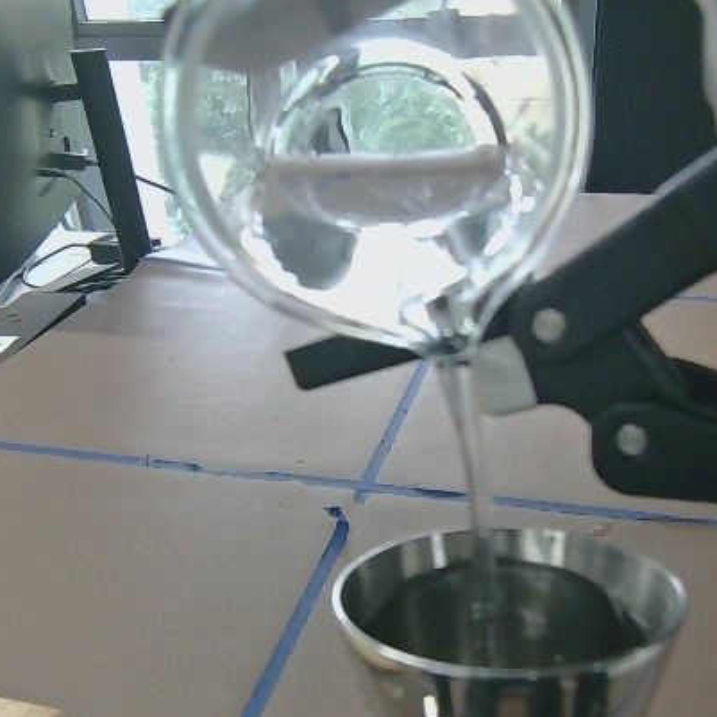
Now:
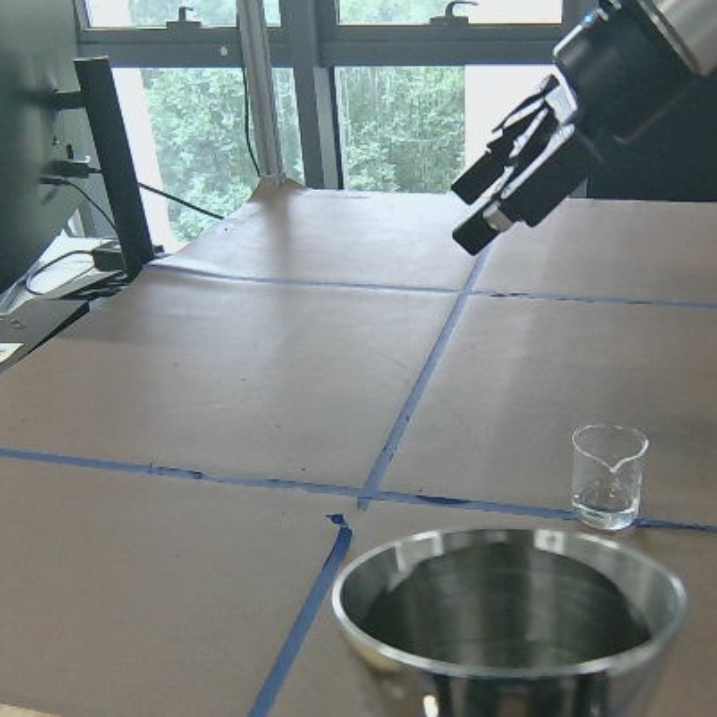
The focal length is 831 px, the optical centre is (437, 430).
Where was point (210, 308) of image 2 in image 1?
[207, 301]
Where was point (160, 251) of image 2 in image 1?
[157, 244]
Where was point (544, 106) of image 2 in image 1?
moved
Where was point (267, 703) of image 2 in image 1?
[264, 696]
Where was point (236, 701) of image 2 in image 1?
[233, 694]
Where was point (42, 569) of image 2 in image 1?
[38, 562]
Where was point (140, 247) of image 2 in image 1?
[137, 240]
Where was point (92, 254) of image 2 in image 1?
[89, 247]
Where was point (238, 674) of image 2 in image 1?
[235, 667]
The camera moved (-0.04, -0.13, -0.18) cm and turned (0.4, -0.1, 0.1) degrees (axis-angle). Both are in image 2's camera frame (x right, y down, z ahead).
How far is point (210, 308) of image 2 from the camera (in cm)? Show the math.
Match in image 1: (207, 301)
Lens distortion: small
Without the rotation = (207, 301) rotated by (-0.4, 0.1, -0.1) degrees = (209, 307)
Shift in x = 209 - 210 = -1 px, too small to triangulate
Depth ~ 92.4 cm
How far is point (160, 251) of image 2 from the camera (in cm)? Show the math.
Match in image 1: (157, 244)
Lens distortion: small
Without the rotation = (157, 244) rotated by (-0.4, 0.1, -0.1) degrees = (159, 251)
Shift in x = 159 - 160 = -1 px, too small to triangulate
Depth ~ 116.3 cm
